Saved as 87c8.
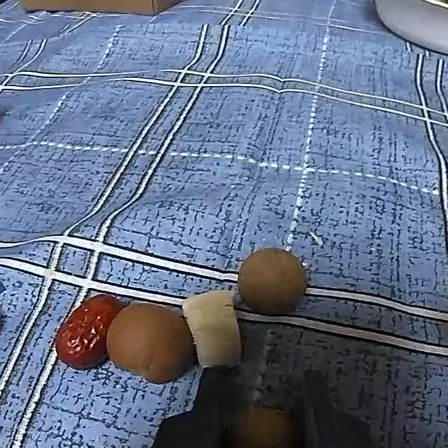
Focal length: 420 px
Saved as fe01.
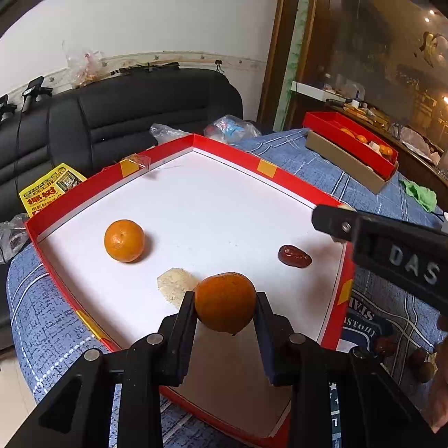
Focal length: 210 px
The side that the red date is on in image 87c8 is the left.
